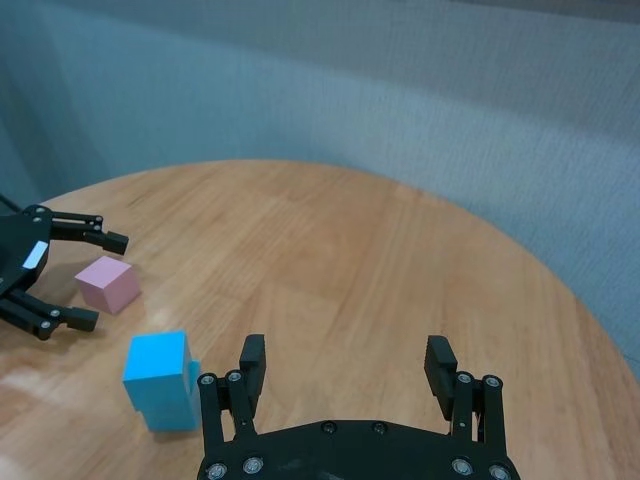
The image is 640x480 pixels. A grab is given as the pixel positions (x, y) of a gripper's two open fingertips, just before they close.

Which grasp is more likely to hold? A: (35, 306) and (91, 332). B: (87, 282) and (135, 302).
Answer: B

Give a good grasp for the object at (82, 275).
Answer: [[86, 315], [144, 276]]

